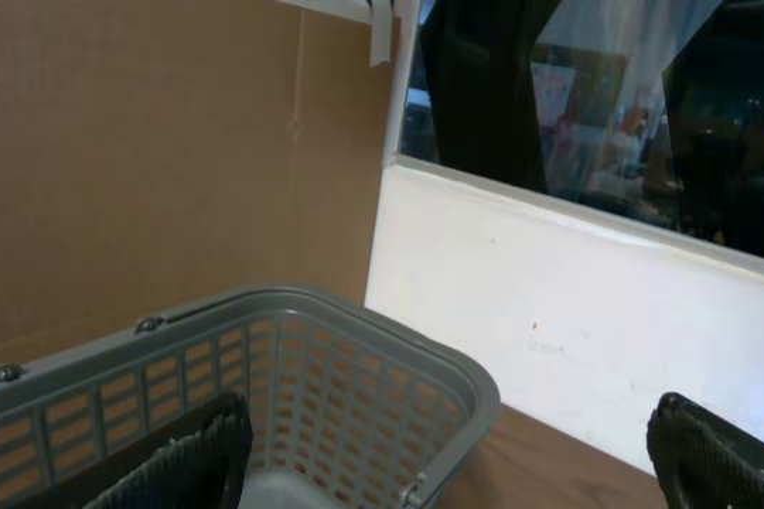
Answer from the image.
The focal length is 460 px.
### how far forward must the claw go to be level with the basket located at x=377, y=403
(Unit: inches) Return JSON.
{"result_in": 11.6}

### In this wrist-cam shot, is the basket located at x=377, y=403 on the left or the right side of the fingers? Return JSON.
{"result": "left"}

